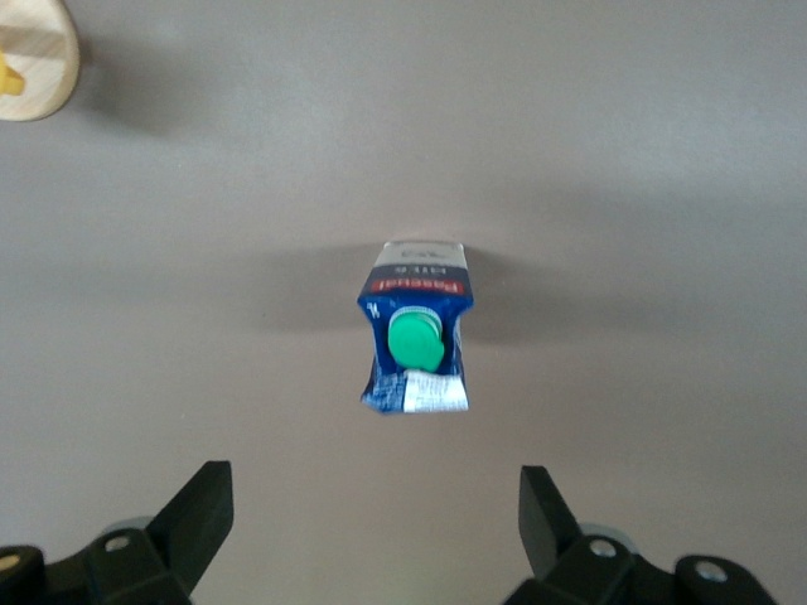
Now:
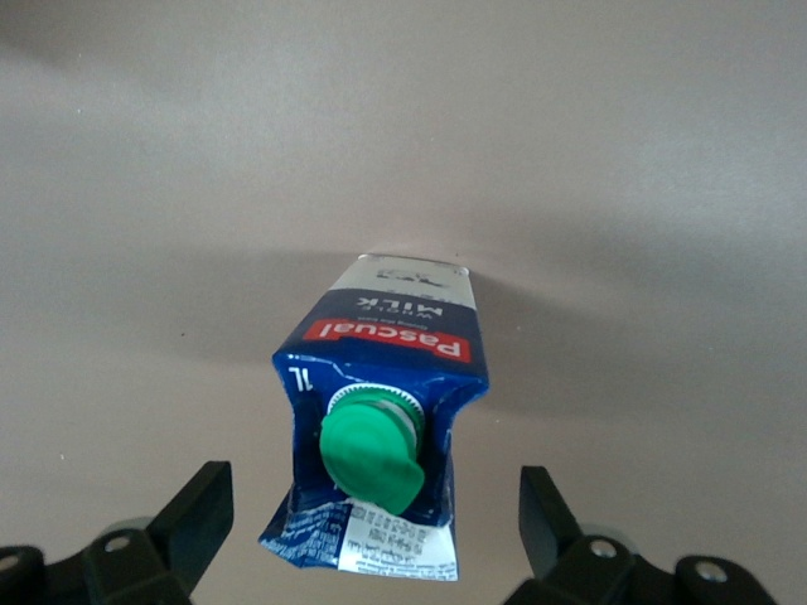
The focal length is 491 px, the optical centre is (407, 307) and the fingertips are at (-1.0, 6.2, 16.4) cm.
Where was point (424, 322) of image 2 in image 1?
[435, 276]
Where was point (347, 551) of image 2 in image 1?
[408, 400]
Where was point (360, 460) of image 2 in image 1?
[410, 347]
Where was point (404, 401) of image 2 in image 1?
[429, 315]
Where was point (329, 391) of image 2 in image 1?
[389, 314]
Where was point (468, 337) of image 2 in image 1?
[461, 280]
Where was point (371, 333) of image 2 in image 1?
[407, 284]
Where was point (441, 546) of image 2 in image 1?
[457, 389]
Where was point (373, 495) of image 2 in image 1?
[419, 363]
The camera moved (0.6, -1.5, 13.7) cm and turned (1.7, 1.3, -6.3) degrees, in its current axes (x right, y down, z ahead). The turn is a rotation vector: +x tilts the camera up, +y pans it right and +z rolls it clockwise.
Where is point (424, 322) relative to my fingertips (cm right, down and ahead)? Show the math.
Match in image 1: (435, 276)
Lens distortion: small
Without the rotation = (435, 276) rotated by (-1.7, -1.3, 6.3) degrees = (426, 293)
Parallax in y = 293 - 322 = -29 px
Pixels from centre = 293 - 307 = -14 px
Depth = (focal length * move down - pixels from centre * move ahead) / parallax = (491 * (-1.5) - (-14) * 13.7) / (-29) = (-736.5 - (-191.8)) / (-29) = -544.7 / (-29) = 18.8 cm
Right of the camera = (x - centre x) * depth / focal length = (424 - 407) * 18.8 / 491 = 0.7 cm
Down from the camera = (y - centre y) * depth / focal length = (322 - 307) * 18.8 / 491 = 0.6 cm
From the fingertips = (right, down, depth) - fingertips = (0.7, 0.6, 18.8) - (-1.0, 6.2, 16.4) = (1.7, -5.6, 2.4) cm
Between the fingers? no
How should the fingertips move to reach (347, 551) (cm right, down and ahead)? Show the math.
Match in image 1: (408, 400)
Lens distortion: small
Without the rotation = (408, 400) rotated by (-1.7, -1.3, 6.3) degrees = (386, 414)
Parallax in y = 414 - 551 = -137 px
Pixels from centre = 414 - 307 = 107 px
Depth = (focal length * move down - pixels from centre * move ahead) / parallax = (491 * (-1.5) - 107 * 13.7) / (-137) = (-736.5 - 1465.9) / (-137) = -2202.4 / (-137) = 16.1 cm
Right of the camera = (x - centre x) * depth / focal length = (347 - 407) * 16.1 / 491 = -2.0 cm
Down from the camera = (y - centre y) * depth / focal length = (551 - 307) * 16.1 / 491 = 8.0 cm
From the fingertips = (right, down, depth) - fingertips = (-2.0, 8.0, 16.1) - (-1.0, 6.2, 16.4) = (-1.0, 1.8, -0.3) cm
Between the fingers? maybe
